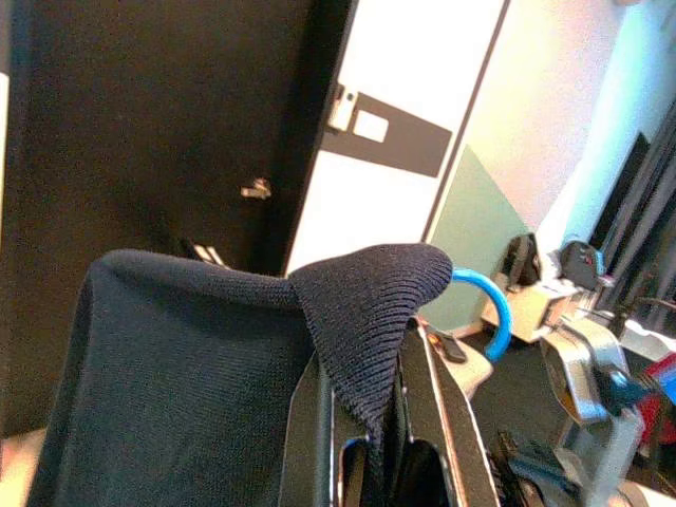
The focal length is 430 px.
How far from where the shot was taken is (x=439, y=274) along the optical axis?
0.09 m

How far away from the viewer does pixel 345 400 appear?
6.9 centimetres

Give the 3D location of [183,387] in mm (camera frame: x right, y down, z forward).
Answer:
(-46, 40, 126)

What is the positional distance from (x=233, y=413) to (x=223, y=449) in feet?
0.04

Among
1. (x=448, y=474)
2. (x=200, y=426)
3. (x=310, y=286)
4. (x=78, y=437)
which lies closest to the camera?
(x=448, y=474)

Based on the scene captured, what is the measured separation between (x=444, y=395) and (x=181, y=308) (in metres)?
0.08

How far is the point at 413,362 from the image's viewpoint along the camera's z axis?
7.8cm

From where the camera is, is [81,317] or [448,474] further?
[81,317]

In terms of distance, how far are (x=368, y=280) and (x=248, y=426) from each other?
5.8 centimetres

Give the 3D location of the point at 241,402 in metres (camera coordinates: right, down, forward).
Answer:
(-0.026, 0.041, 0.116)

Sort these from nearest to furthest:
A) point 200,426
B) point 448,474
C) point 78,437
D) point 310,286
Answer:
point 448,474 → point 310,286 → point 200,426 → point 78,437

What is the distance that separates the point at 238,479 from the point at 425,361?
6.7 centimetres

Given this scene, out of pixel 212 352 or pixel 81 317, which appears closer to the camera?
pixel 212 352

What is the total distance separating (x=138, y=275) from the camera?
155 millimetres

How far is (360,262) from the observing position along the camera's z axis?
92 mm

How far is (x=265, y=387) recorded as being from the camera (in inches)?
4.16

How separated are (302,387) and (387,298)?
0.02m

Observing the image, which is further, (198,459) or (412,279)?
(198,459)

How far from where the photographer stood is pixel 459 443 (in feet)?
0.22

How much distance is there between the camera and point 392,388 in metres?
0.07

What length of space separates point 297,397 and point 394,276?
2.9cm

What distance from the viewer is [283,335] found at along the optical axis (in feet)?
0.35

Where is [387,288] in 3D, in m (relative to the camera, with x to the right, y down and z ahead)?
(0.009, 0.007, 0.081)
